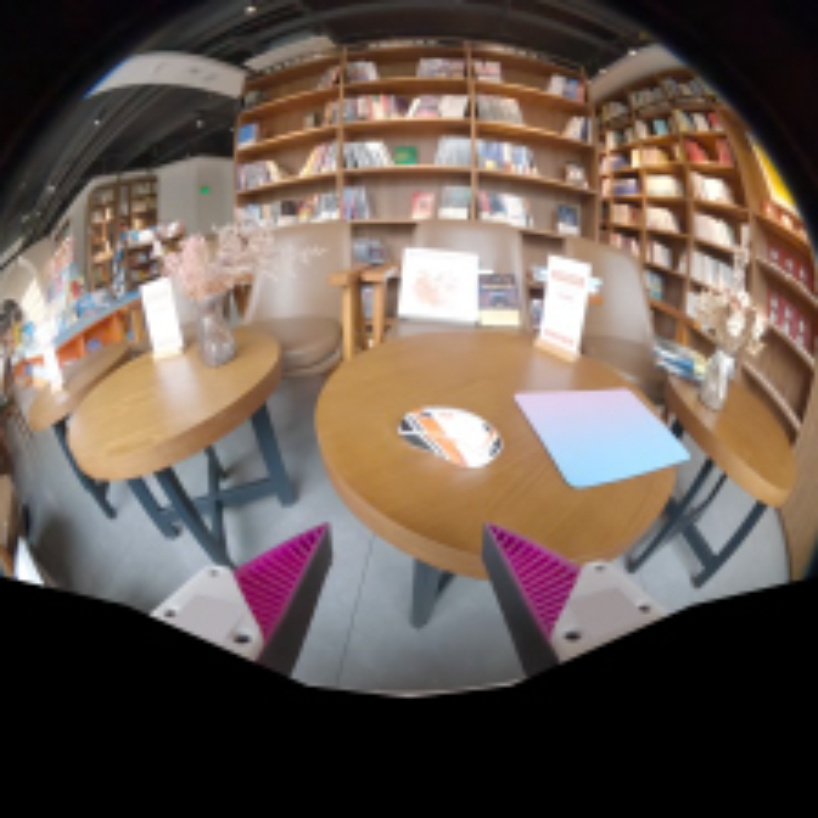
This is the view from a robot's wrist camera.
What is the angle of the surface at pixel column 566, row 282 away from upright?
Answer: 0 deg.
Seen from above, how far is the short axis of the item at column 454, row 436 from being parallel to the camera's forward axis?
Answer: 31 deg.
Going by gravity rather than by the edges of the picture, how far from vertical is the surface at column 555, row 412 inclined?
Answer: 88 deg.
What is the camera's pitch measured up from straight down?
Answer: 57 deg.
